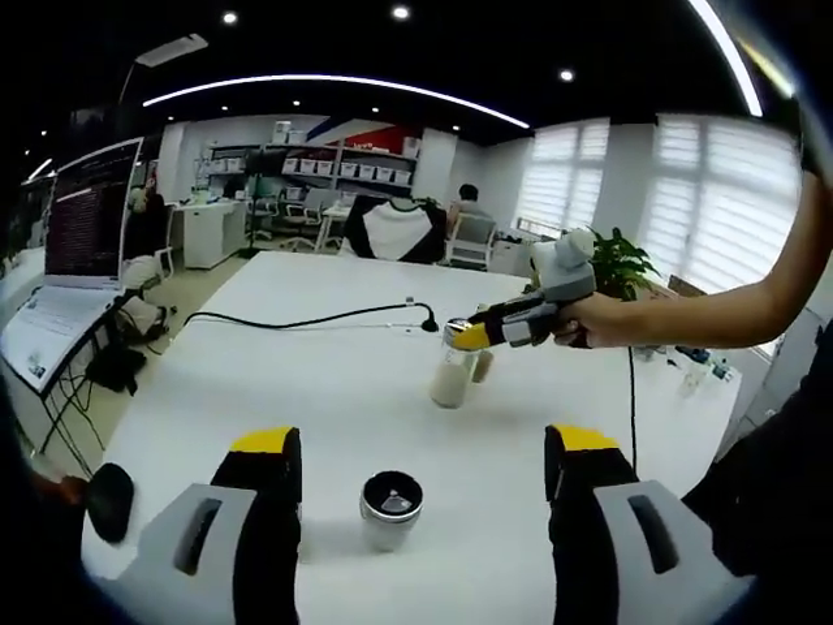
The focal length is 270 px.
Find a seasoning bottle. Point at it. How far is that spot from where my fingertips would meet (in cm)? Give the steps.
Where the fingertips would meet: pixel (420, 415), depth ≈ 12.4 cm
Seasoning bottle: pixel (456, 370), depth ≈ 36.5 cm
Forward = object depth − fingertip depth = 36.5 − 12.4 = 24.1 cm
Right of the fingertips ≈ 4.4 cm
Down from the fingertips ≈ 3.2 cm
Straight-line distance = √(forward² + right² + down²) = √(24.1² + 4.4² + 3.2²) = 24.7 cm
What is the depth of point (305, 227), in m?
3.951
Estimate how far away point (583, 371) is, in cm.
55.2
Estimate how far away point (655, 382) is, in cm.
54.5
